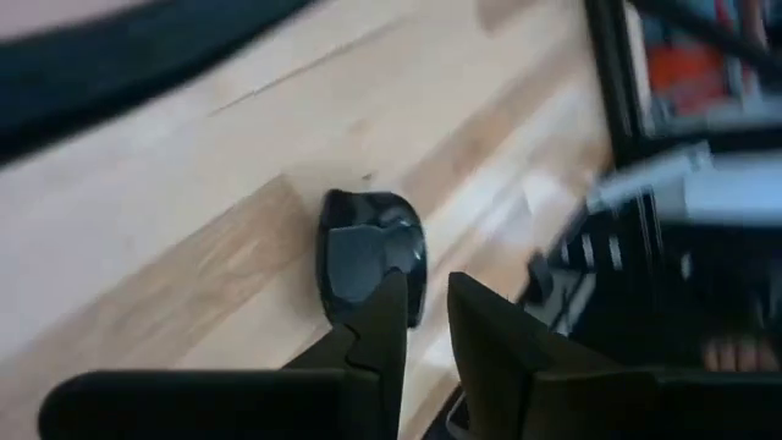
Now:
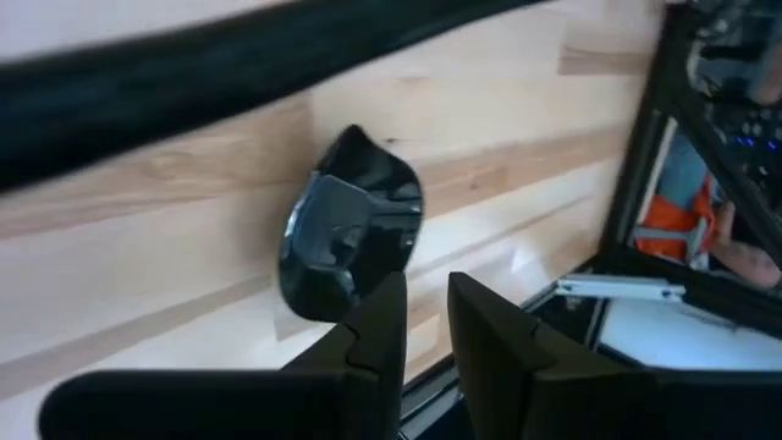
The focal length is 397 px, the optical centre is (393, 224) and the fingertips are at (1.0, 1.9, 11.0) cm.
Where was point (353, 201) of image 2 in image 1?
[363, 236]
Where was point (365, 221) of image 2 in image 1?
[380, 246]
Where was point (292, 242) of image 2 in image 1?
[332, 290]
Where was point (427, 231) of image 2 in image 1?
[432, 227]
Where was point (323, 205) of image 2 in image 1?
[342, 252]
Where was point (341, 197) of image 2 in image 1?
[352, 238]
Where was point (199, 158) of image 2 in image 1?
[238, 270]
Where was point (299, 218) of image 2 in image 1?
[328, 270]
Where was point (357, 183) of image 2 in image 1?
[357, 224]
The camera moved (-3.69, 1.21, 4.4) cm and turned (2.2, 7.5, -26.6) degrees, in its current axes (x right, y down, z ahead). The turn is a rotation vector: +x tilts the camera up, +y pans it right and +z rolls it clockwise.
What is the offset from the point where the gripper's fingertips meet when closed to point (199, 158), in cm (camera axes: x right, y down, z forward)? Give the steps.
Match in image 1: (238, 270)
Lens distortion: small
Corrected for the turn = (238, 270) rotated by (-2.2, -7.5, 26.6) degrees = (168, 197)
Disparity in y = 197 - 158 = 39 px
Pixels from centre = 197 - 224 = -27 px
Depth = (focal length * move down - pixels from centre * move ahead) / disparity = (397 * 1.21 - (-27) * 4.4) / 39 = (480.37 - (-118.8)) / 39 = 599.17 / 39 = 15.4 cm
Right of the camera = (x - centre x) * depth / focal length = (199 - 393) * 15.4 / 397 = -7.5 cm
Down from the camera = (y - centre y) * depth / focal length = (158 - 224) * 15.4 / 397 = -2.6 cm
Offset = (right, down, depth) - fingertips = (-7.5, -2.6, 15.4) - (1.0, 1.9, 11.0) = (-8.5, -4.5, 4.4) cm
If I closed now, would that point be between the fingertips? no
